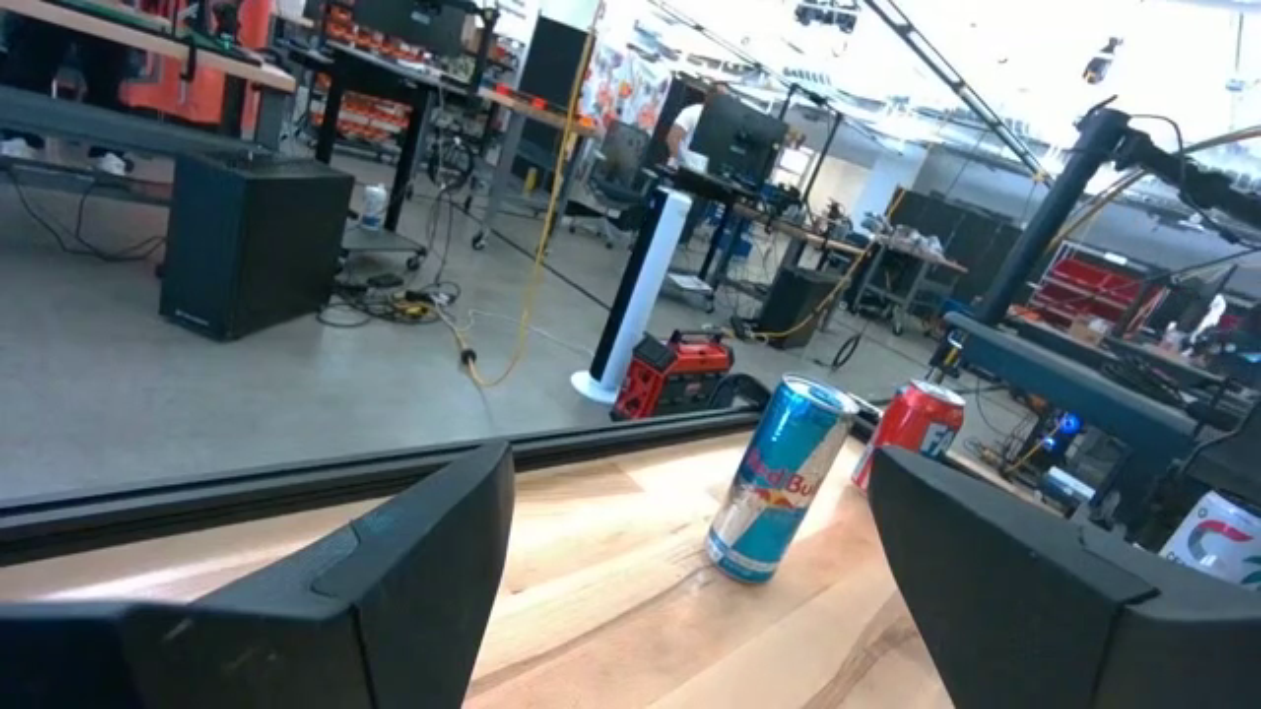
Determine the physical width of the blue can at column 808, row 420. Tell me briefly. Answer: The blue can at column 808, row 420 measures 4.9 cm across.
I want the one farther from the camera, the blue can at column 808, row 420 or the red can at column 921, row 422. Use a full sentence. Answer: Looking at the blue can at column 808, row 420 and the red can at column 921, row 422, the one further back is the red can.
What's the span of the blue can at column 808, row 420 along its longest direction? Use a full sentence. Answer: The real-world length of the blue can at column 808, row 420 comes to approximately 13.9 cm.
